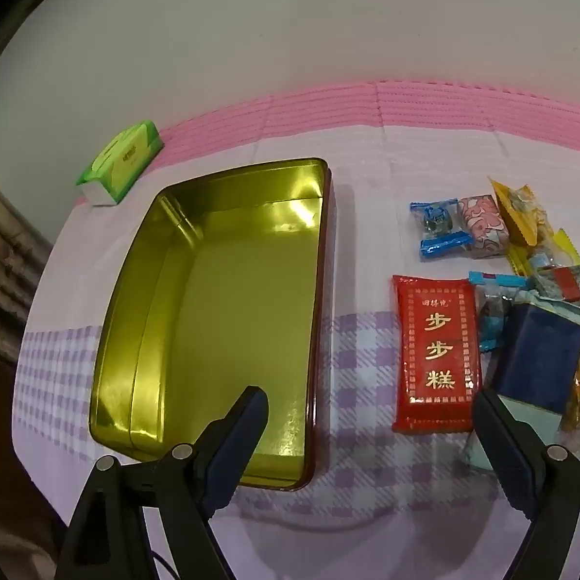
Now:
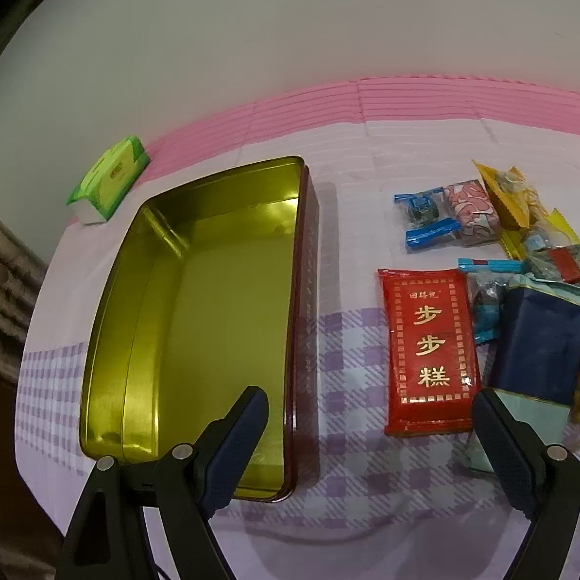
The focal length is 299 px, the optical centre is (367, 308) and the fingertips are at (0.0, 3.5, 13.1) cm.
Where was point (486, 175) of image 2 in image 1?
[500, 192]
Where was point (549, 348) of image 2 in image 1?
[547, 360]
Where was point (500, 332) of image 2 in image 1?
[503, 343]
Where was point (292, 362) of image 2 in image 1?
[314, 361]
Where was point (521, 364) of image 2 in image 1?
[521, 374]
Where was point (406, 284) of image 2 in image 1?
[419, 292]
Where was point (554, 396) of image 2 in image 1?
[549, 404]
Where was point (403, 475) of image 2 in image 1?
[407, 469]
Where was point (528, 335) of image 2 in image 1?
[529, 347]
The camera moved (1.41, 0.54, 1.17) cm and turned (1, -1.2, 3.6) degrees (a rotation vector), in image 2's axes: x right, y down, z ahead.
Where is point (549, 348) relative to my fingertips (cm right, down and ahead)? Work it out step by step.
Match in image 1: (547, 360)
Lens distortion: too large to triangulate
Depth by eye: about 14.3 cm
Right of the camera: about 10.1 cm
Down from the camera: about 2.2 cm
From the fingertips = (right, down, depth) - fingertips = (10.1, 2.2, 14.3) - (0.0, 3.5, 13.1) = (10.1, -1.3, 1.2) cm
Would closing now pinch that exact spot? no
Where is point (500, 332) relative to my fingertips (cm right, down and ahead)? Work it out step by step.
Match in image 1: (503, 343)
Lens distortion: too large to triangulate
Depth by eye: about 16.1 cm
Right of the camera: about 7.7 cm
Down from the camera: about 1.4 cm
From the fingertips = (right, down, depth) - fingertips = (7.7, 1.4, 16.1) - (0.0, 3.5, 13.1) = (7.7, -2.1, 3.0) cm
Would closing now pinch that exact spot? no
